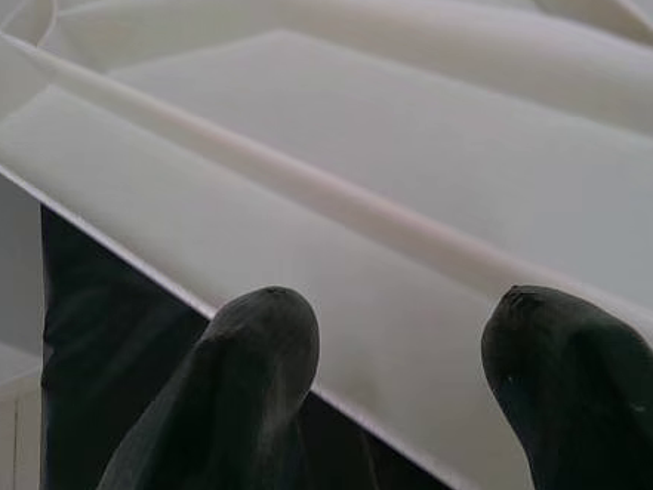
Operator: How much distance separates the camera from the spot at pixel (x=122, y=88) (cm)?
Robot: 19.8cm from the camera.
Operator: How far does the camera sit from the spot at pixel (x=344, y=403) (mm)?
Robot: Looks like 123mm.
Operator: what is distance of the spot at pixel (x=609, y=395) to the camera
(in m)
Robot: It's about 0.064m away.
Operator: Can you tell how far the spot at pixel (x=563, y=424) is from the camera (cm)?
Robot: Depth: 7.1cm.
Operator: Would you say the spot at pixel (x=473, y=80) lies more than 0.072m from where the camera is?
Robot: yes
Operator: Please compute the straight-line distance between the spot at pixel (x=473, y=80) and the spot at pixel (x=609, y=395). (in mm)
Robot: Somewhere around 112mm.
